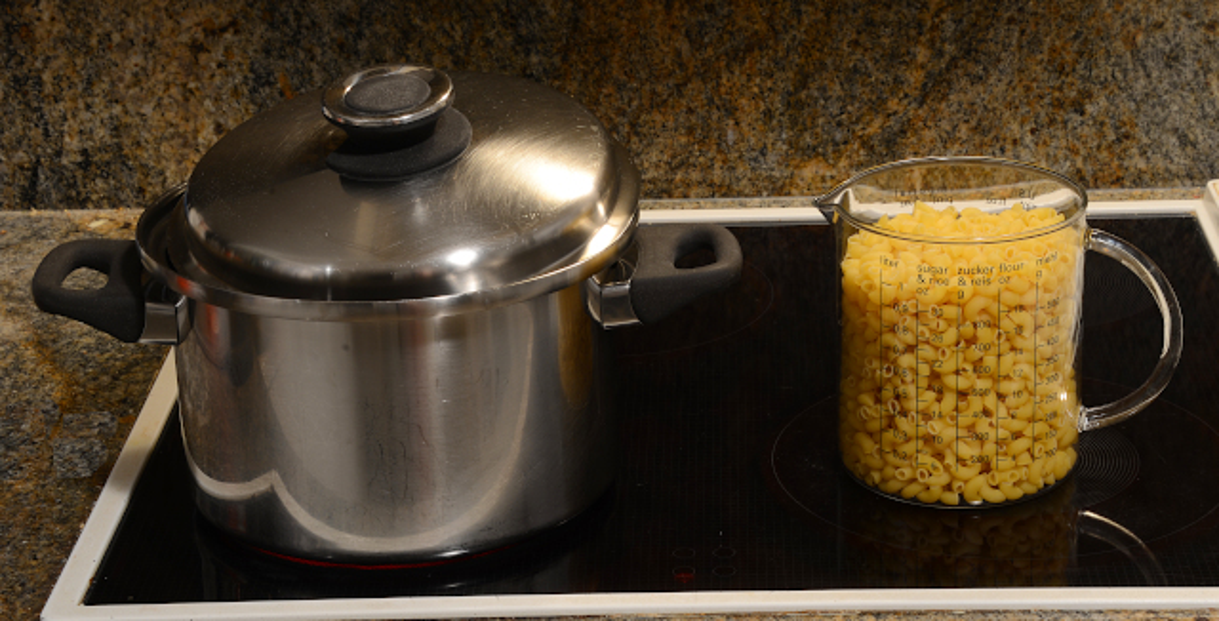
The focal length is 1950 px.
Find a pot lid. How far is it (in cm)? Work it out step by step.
Position in the image: (406, 191)
Edges: (178, 210), (631, 168)
Size in the image = sqrt((631 - 178)**2 + (210 - 168)**2) = 455 px
Real size ~ 20.0 cm
Depth = focal length * real size / size in the image = 1950 * 20.0 / 455 = 85.7 cm
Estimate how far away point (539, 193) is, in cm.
86.1
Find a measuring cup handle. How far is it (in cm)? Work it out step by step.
Position in the image: (1170, 332)
Edges: (1134, 414), (1139, 250)
Size in the image = sqrt((1139 - 1134)**2 + (414 - 250)**2) = 164 px
Real size ~ 7.8 cm
Depth = focal length * real size / size in the image = 1950 * 7.8 / 164 = 92.7 cm
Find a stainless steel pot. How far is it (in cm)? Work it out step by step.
Position in the image: (395, 311)
Edges: (40, 305), (738, 248)
Size in the image = sqrt((738 - 40)**2 + (305 - 248)**2) = 700 px
Real size ~ 31.2 cm
Depth = focal length * real size / size in the image = 1950 * 31.2 / 700 = 86.9 cm
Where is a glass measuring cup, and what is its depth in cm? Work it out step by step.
Position in the image: (970, 328)
Edges: (966, 157), (978, 503)
Size in the image = sqrt((978 - 966)**2 + (503 - 157)**2) = 346 px
Real size ~ 16.2 cm
Depth = focal length * real size / size in the image = 1950 * 16.2 / 346 = 91.3 cm
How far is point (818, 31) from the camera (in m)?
1.189
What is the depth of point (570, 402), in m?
0.898
